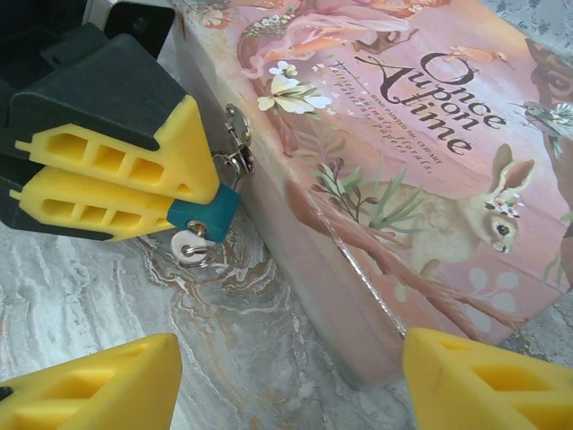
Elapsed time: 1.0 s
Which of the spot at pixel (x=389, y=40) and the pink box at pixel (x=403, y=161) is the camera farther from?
the spot at pixel (x=389, y=40)
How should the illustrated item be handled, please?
Gently, without scratching its printed cover.
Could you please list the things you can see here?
I can see a decorated box with a metal clasp, yellow and black gripper fingers, a small teal object, a metal ring and a marbled surface.
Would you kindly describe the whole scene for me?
A gripper with yellow fingers is holding a small item beside a larger object printed with a fawn, flowers and branches. Everything is over a grey, marbled surface. Two more yellow fingertips show at the bottom of the view.
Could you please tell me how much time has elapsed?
The elapsed time is 1.0 s.
